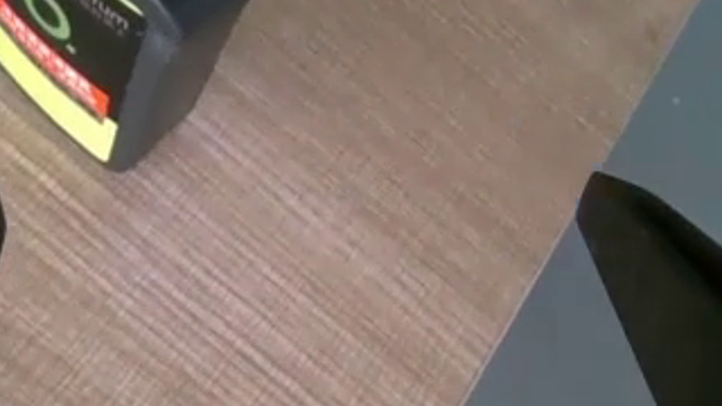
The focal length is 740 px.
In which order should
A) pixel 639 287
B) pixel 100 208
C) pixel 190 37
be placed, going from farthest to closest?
1. pixel 100 208
2. pixel 190 37
3. pixel 639 287

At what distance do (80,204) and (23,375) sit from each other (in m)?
0.06

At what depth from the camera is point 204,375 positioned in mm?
223

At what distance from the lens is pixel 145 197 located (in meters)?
0.23

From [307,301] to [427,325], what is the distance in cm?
4.5

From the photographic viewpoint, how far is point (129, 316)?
0.717 feet

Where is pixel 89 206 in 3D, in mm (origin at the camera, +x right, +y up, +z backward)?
(-85, -1, -223)

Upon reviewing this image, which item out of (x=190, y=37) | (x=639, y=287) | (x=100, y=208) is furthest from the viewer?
(x=100, y=208)

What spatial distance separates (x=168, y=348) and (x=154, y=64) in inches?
3.69

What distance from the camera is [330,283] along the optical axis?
0.814ft

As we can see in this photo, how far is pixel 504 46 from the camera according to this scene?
0.30m

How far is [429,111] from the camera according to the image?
27.8cm

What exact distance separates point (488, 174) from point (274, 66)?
8.8 cm

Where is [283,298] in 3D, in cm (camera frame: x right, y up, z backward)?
(-2.5, -3.1, -24.0)

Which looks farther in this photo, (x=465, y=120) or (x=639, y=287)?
(x=465, y=120)

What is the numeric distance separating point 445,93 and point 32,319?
16.4cm

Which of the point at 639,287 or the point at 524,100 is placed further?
the point at 524,100

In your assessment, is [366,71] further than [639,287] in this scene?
Yes

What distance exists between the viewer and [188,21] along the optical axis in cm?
15.8

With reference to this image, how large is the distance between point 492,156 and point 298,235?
8.3cm

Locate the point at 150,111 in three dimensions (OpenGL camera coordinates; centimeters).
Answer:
(-5.6, 2.4, -19.3)

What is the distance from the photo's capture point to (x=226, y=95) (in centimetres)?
24.9

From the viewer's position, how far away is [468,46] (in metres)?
0.29
